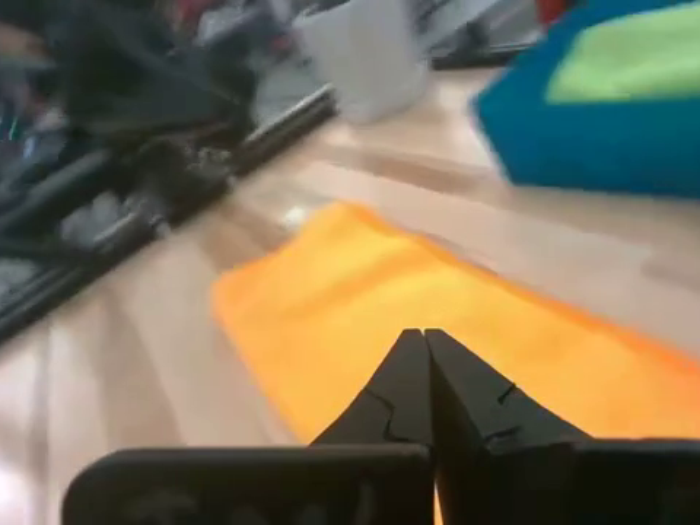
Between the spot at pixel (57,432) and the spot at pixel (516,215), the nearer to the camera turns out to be the spot at pixel (516,215).
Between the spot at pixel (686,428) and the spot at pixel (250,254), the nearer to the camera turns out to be the spot at pixel (686,428).
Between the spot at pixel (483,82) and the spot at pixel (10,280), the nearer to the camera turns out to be the spot at pixel (483,82).
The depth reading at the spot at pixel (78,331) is 51.5 centimetres.
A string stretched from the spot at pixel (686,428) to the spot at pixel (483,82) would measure 46.2 centimetres.
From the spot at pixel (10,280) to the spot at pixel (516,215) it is 63.9 centimetres.
